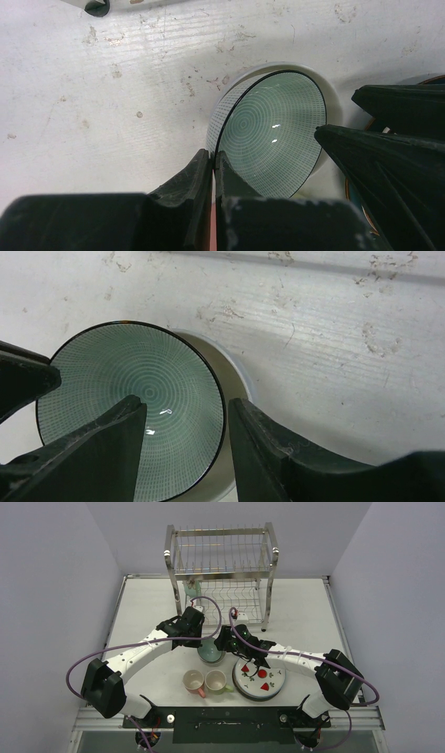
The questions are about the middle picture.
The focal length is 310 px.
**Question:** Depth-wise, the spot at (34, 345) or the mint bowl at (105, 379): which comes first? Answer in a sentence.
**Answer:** Of the spot at (34, 345) and the mint bowl at (105, 379), the one in front from the camera's view is the mint bowl at (105, 379).

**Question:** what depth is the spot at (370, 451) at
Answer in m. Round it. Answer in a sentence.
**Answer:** The distance from the camera to the spot at (370, 451) is 0.21m.

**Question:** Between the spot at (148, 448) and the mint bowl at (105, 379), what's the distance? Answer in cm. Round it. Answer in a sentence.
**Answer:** The distance from the spot at (148, 448) to the mint bowl at (105, 379) is 5cm.

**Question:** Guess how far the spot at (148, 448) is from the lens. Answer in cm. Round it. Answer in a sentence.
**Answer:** The camera sees the spot at (148, 448) at a depth of 20cm.

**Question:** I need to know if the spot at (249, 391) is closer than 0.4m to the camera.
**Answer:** yes

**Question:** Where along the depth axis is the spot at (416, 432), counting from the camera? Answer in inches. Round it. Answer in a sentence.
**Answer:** The spot at (416, 432) is at a depth of 8in.

